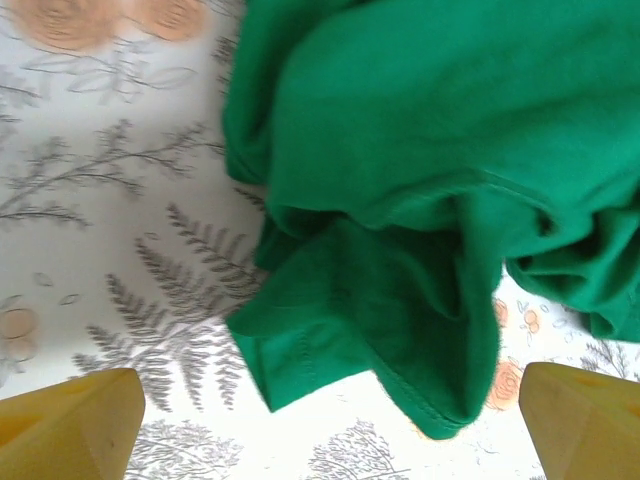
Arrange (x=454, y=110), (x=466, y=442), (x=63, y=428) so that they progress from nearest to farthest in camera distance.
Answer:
(x=63, y=428) < (x=454, y=110) < (x=466, y=442)

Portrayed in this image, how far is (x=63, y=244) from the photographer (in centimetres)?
15.3

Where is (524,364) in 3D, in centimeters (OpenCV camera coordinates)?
(11.5, 7.1, 22.1)

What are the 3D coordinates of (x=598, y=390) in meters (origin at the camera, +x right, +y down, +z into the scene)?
(0.053, 0.029, 0.074)

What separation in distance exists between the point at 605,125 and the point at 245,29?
12.6cm

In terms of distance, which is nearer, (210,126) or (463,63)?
(463,63)

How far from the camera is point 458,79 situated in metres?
0.115

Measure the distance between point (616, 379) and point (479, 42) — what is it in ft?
0.325

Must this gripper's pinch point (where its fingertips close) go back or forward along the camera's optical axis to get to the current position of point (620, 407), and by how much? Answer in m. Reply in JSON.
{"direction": "back", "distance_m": 0.026}

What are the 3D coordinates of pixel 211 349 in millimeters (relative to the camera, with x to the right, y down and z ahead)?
(-48, 47, 167)

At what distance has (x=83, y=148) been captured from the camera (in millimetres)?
157

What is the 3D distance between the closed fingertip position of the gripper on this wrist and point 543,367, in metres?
0.048

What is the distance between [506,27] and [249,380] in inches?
6.49

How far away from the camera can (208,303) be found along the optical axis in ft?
0.553

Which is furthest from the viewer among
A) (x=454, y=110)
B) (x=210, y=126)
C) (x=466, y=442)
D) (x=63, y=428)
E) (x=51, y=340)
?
(x=466, y=442)

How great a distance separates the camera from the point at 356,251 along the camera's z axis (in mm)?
141

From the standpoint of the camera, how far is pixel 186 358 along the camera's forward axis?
6.46 inches

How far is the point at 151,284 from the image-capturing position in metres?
0.162

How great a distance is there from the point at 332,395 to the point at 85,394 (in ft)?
0.413

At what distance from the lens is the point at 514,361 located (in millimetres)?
219

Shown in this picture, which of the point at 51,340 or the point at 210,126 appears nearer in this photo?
the point at 51,340

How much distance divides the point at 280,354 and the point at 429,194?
0.110 meters

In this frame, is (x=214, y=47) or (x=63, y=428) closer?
(x=63, y=428)

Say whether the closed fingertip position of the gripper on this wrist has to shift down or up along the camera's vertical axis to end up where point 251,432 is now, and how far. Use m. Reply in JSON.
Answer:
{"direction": "down", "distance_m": 0.050}

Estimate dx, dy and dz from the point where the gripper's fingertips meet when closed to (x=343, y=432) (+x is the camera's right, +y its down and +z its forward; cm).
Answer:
(0.8, 5.6, 9.0)

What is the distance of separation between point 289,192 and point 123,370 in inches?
2.56

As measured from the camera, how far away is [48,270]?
0.150 metres
